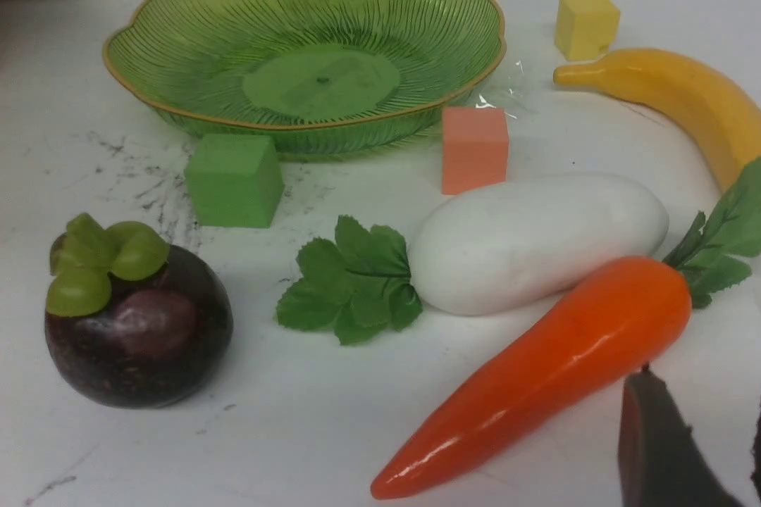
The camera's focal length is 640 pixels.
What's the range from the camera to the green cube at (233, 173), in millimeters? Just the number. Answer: 306
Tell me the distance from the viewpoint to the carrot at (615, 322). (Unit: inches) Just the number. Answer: 9.5
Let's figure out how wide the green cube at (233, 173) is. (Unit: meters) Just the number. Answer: 0.049
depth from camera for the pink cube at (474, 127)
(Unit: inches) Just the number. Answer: 13.5
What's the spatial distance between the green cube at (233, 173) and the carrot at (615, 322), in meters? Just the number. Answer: 0.191
